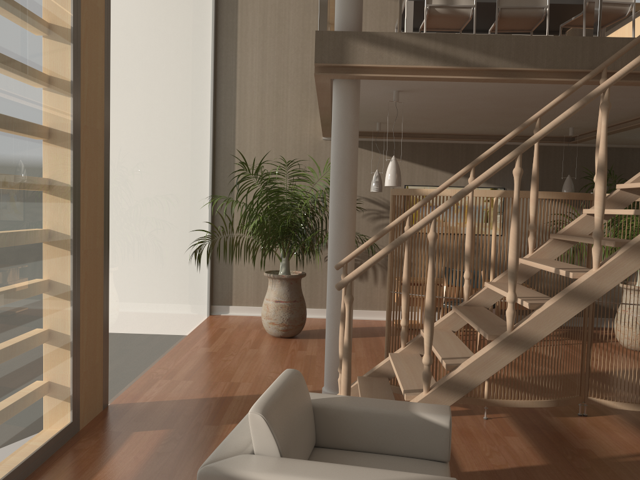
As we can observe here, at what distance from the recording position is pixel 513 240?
9.26 feet

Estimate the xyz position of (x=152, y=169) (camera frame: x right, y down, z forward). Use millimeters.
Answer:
(-1485, -628, 4906)

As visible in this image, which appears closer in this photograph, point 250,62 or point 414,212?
point 414,212

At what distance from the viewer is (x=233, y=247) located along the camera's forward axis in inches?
240

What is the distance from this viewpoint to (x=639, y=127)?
571 centimetres

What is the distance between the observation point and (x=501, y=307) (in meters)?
6.82

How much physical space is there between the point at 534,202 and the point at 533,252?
34cm

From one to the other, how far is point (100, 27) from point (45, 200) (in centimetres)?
136

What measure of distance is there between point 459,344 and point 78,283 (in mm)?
2408

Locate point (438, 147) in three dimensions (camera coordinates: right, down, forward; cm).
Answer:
(155, -121, 728)

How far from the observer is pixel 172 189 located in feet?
18.2

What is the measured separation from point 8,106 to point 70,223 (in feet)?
2.85

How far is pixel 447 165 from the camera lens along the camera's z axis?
7.29 metres

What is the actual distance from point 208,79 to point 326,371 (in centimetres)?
437

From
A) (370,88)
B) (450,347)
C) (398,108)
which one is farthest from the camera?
(398,108)

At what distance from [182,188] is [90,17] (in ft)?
8.26

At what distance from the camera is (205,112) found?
6.88m

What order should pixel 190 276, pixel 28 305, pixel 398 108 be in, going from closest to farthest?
pixel 28 305
pixel 398 108
pixel 190 276

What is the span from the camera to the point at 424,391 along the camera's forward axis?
2888 millimetres

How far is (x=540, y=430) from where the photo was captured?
150 inches

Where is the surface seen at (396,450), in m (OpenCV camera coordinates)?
(0.34, 0.95, 2.48)
